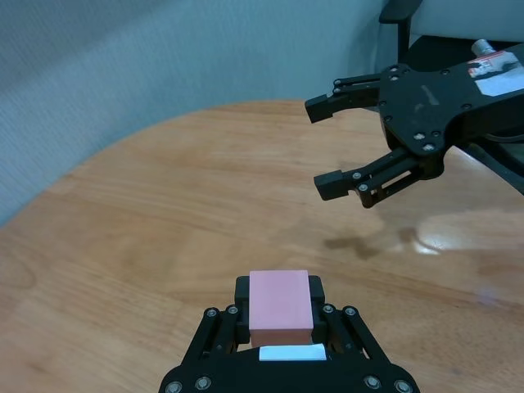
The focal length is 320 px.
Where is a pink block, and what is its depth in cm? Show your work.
Position in the image: (281, 317)
Endpoints: (249, 309), (310, 307)
Apparent span = sqrt((310 - 249)^2 + (309 - 307)^2) = 61 px
True span: about 2.9 cm
Distance = focal length * true span / apparent span = 320 * 2.9 / 61 = 15.2 cm
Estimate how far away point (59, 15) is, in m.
0.370
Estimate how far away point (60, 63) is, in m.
0.388
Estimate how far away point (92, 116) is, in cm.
44.5
